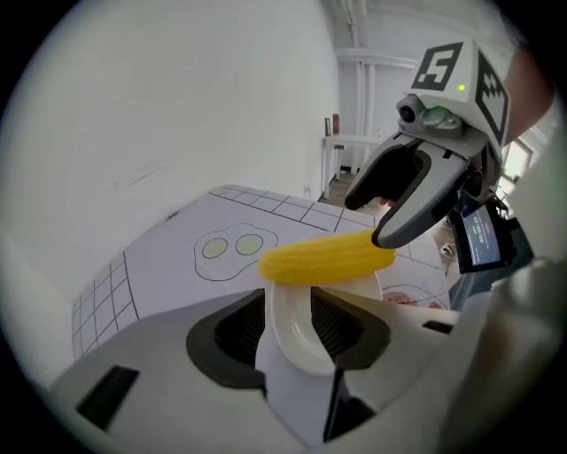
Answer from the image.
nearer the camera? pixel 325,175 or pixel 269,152 Pixel 269,152 is closest.
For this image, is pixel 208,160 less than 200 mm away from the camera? no
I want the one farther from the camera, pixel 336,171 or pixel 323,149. That would be pixel 336,171.
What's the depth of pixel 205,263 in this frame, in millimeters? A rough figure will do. I'd estimate 184 mm.
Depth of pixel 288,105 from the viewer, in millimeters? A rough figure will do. I'd say 596 mm.
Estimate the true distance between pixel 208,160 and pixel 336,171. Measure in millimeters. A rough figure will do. I'd say 2104 mm.
